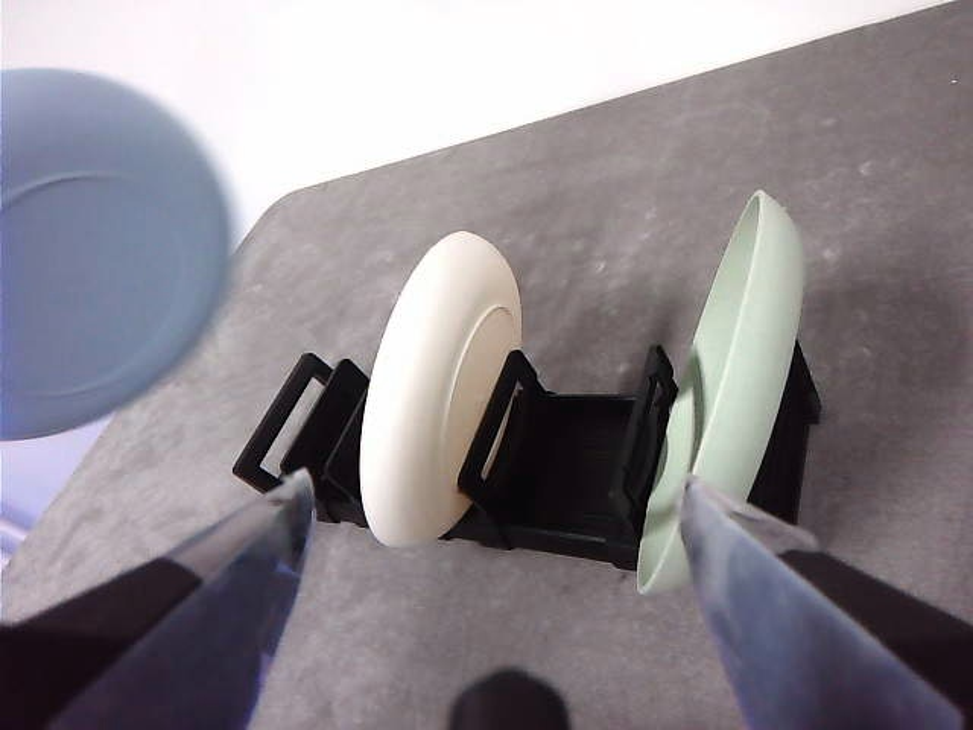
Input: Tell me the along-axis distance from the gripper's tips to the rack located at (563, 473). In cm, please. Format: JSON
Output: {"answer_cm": 29.5}
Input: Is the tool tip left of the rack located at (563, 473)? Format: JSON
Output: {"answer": true}
